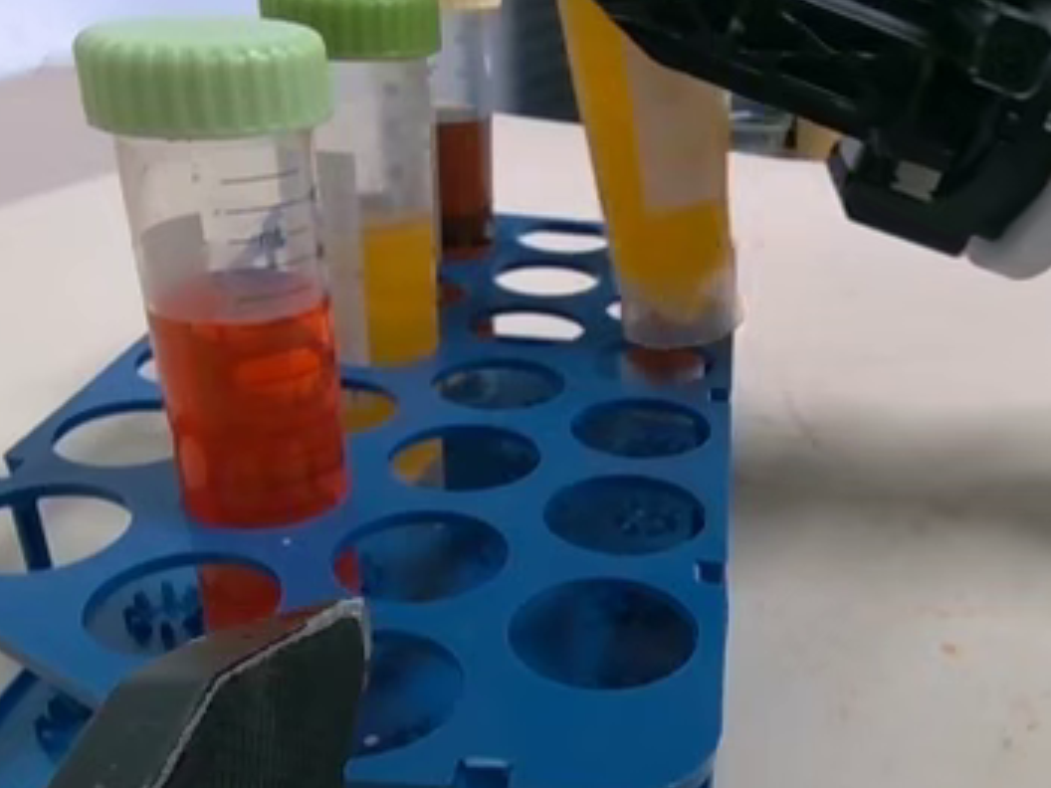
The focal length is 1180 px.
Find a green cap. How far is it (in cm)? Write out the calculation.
Pixel: (180, 79)
Opposite edges: (79, 79), (326, 79)
Size in the image = 326 - 79 = 247 px
Physical size ≈ 3.4 cm
Depth = focal length × physical size / size in the image = 1180 × 3.4 / 247 = 16.2 cm
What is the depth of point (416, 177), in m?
0.250
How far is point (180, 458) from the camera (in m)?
0.198
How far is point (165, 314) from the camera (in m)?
0.183
